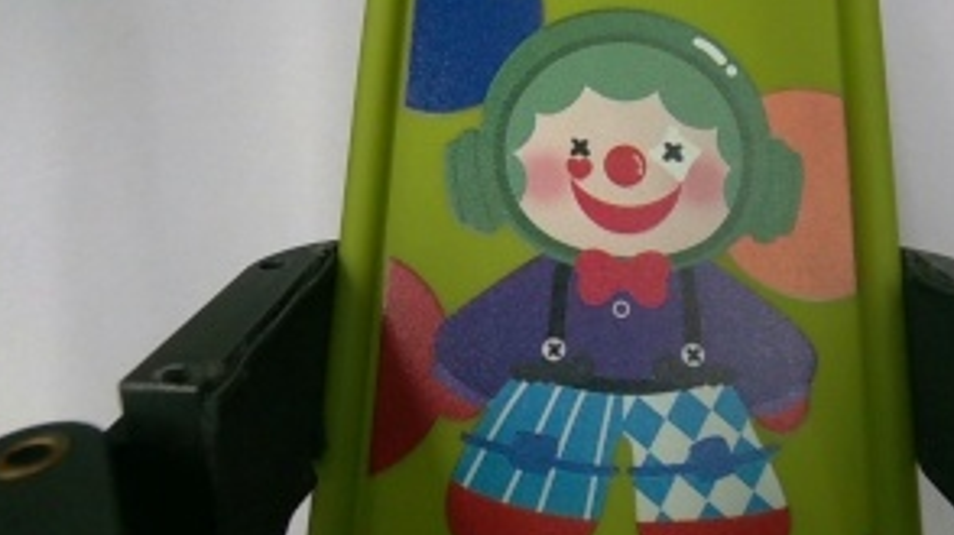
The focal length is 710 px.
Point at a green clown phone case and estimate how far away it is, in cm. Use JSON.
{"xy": [621, 416], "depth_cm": 7.7}
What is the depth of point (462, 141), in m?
0.085
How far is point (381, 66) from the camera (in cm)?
8.7
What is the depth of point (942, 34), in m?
0.182
